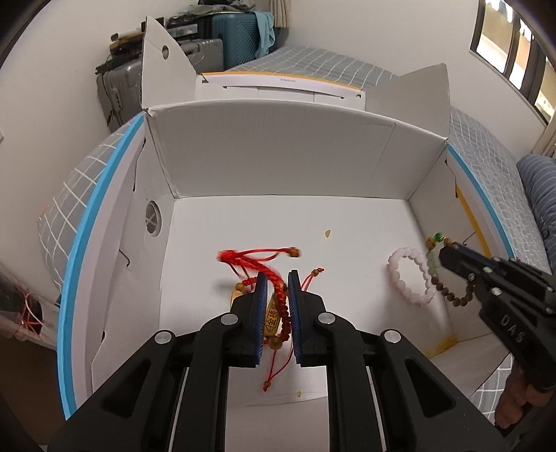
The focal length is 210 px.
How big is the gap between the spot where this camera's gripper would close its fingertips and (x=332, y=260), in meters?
0.103

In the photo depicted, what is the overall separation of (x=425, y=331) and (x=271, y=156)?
0.257m

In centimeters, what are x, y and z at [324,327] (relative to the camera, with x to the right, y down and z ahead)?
(1.7, 3.5, 6.9)

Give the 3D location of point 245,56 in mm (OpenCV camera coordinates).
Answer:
(-136, -747, 703)

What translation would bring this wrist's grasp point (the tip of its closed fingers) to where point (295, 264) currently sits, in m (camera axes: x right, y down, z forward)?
(0.019, 0.001, 0.079)

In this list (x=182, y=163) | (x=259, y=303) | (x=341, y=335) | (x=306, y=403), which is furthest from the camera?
(x=182, y=163)

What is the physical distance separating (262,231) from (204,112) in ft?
0.434

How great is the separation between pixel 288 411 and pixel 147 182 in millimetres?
237

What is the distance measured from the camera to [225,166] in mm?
207

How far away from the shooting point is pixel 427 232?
24.2cm

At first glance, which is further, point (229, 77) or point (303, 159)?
point (229, 77)

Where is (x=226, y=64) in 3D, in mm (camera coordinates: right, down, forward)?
(-205, -673, 673)

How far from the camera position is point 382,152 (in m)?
0.205

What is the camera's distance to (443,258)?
0.133m

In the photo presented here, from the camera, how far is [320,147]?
0.199 metres

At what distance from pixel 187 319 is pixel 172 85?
10.34 inches

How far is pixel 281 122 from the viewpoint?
0.172 metres

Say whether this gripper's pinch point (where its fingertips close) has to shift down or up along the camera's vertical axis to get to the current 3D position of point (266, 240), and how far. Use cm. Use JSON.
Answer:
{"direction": "up", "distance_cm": 2.2}

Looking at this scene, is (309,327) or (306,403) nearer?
(309,327)

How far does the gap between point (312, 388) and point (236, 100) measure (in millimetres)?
253

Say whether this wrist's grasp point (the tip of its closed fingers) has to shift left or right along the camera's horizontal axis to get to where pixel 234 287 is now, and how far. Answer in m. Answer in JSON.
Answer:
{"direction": "left", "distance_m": 0.039}

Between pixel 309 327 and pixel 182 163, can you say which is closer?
pixel 309 327

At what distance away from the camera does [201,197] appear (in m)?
0.241

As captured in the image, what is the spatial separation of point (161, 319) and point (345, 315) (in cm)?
17.4

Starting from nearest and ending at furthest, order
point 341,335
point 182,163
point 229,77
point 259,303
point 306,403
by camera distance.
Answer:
1. point 341,335
2. point 259,303
3. point 306,403
4. point 182,163
5. point 229,77

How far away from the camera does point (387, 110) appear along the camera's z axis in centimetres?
30.6

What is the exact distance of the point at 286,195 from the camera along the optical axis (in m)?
0.255
